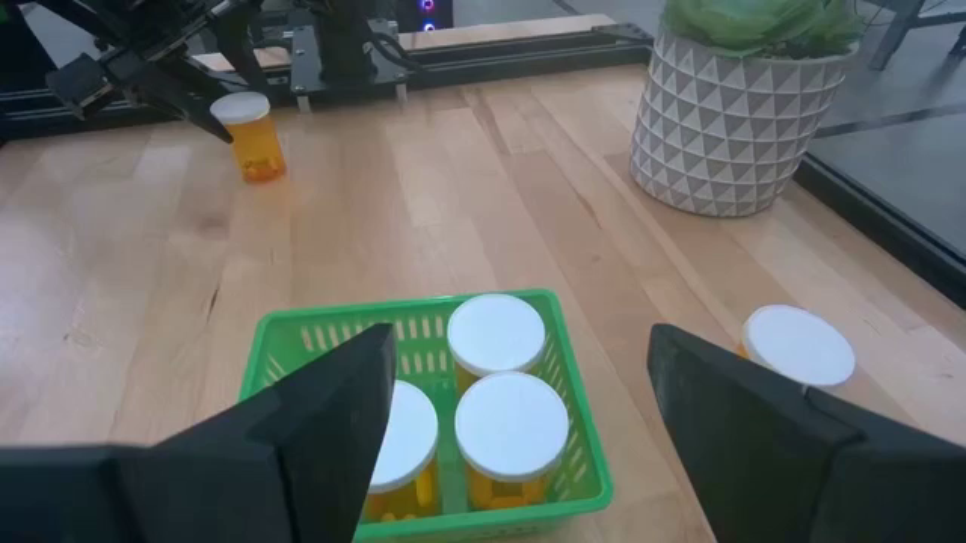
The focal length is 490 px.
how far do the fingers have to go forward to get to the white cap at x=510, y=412 6.6 centimeters.
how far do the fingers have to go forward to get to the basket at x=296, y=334 12.7 centimeters.
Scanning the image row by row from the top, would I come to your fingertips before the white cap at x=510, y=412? Yes.
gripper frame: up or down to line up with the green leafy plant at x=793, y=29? Up.
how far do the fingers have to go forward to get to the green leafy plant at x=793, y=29 23.7 centimeters.
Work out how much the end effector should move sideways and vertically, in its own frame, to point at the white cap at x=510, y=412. 0.2 centimeters right and 6.4 centimeters down.
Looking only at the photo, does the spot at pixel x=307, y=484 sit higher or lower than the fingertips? Lower.
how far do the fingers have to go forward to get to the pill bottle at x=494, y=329 10.6 centimeters.
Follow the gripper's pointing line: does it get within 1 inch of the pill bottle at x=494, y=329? No.
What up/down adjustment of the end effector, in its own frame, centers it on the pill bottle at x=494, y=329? 4.9 centimeters down.
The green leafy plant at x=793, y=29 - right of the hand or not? Yes.
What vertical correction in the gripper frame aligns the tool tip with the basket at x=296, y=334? 6.3 centimeters down.
